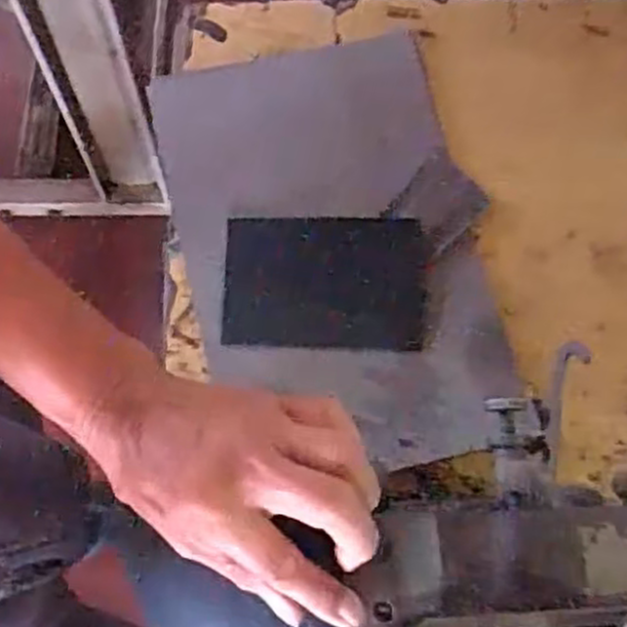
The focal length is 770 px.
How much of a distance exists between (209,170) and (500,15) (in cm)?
24.8

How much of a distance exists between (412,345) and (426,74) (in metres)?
0.211

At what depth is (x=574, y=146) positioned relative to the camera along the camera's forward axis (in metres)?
0.579

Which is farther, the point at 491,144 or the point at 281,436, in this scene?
the point at 491,144

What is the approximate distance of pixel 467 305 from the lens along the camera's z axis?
0.535 metres

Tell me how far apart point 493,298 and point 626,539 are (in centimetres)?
21.9

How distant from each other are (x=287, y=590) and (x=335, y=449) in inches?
2.56

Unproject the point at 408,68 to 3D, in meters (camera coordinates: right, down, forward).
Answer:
(0.070, -0.183, 0.582)

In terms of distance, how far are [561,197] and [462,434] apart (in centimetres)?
19.5

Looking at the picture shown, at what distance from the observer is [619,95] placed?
58.1 cm

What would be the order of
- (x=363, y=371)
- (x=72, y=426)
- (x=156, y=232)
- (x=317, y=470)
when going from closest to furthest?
(x=317, y=470), (x=72, y=426), (x=363, y=371), (x=156, y=232)

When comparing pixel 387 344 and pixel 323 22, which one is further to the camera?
pixel 323 22

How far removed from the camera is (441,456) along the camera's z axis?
0.496m

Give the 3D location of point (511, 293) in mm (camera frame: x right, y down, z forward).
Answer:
(137, -13, 543)

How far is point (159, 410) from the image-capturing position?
1.127 ft

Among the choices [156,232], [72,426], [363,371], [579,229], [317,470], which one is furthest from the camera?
[156,232]

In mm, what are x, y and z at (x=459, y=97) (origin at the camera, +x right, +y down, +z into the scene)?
(108, -161, 582)

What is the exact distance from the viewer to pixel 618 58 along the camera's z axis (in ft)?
1.921

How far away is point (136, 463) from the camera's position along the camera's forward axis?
328 millimetres

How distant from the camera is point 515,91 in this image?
58.3cm

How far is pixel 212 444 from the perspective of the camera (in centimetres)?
32.3

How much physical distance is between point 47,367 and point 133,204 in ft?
3.482
